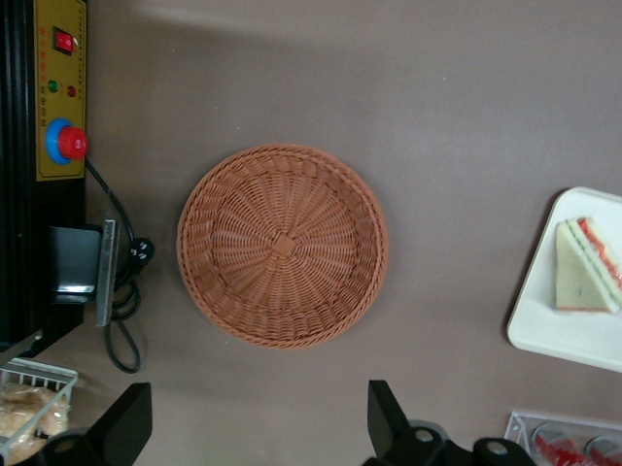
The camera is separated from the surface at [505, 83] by 0.530 m.
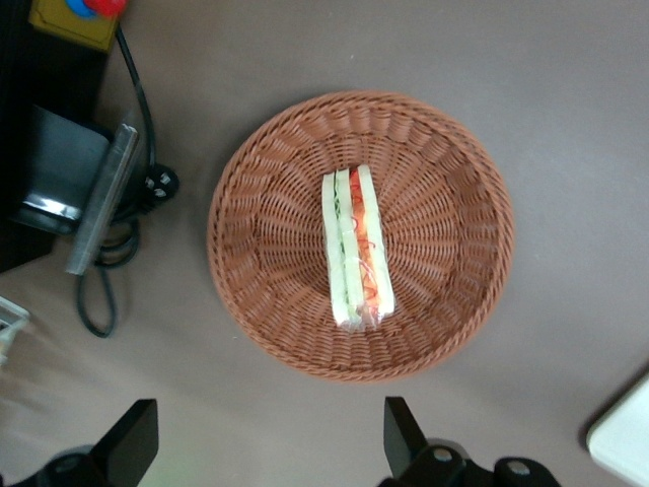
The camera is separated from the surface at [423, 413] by 0.489 m.
